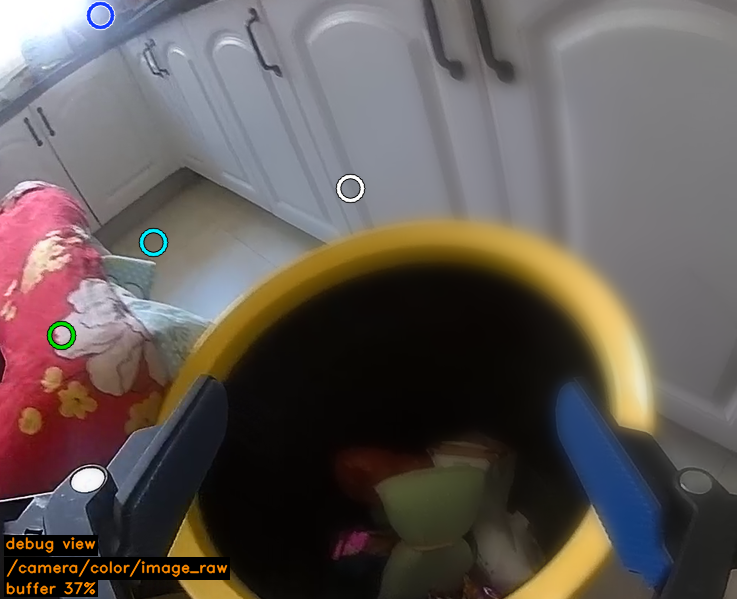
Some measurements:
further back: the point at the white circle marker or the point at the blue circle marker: The point at the blue circle marker
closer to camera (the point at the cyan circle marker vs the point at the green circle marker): The point at the green circle marker
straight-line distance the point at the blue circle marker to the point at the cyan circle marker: 1199 mm
